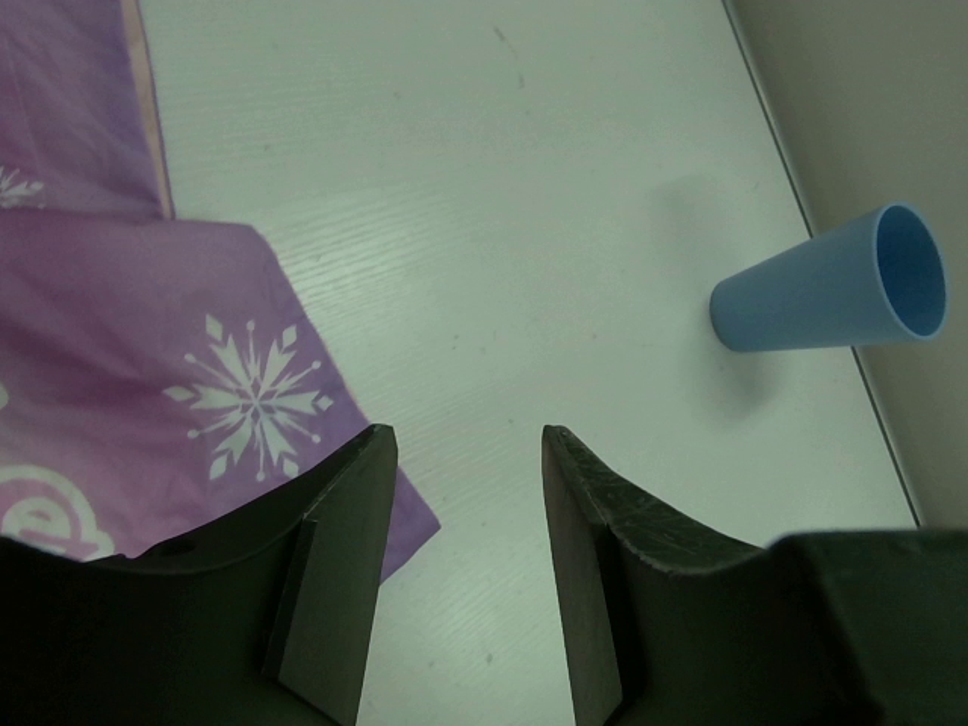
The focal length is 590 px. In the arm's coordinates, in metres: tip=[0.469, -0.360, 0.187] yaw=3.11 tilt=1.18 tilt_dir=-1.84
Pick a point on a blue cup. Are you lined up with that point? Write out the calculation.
Blue cup: pixel (865, 283)
Going straight down, the gripper lands at: (313, 470)
Offset right in the image ≈ 0.283 m
Offset up in the image ≈ 0.108 m
Image right, in the arm's axes = (cos(yaw), sin(yaw)) = (cos(3.11), sin(3.11)) = (-1.000, 0.032)
Image up, in the arm's axes = (-sin(yaw), cos(yaw)) = (-0.032, -1.000)
Move = offset right × image right + offset up × image up = 0.283 × (-1.000, 0.032) + 0.108 × (-0.032, -1.000) = (-0.286, -0.099) m
New position = tip + move = (0.469, -0.360) + (-0.286, -0.099) = (0.183, -0.459) m
Distance to move = √((-0.286)² + (-0.099)²) = 0.303 m
Lined up (within 0.02 m)? 0.303 ≥ 0.02, so no
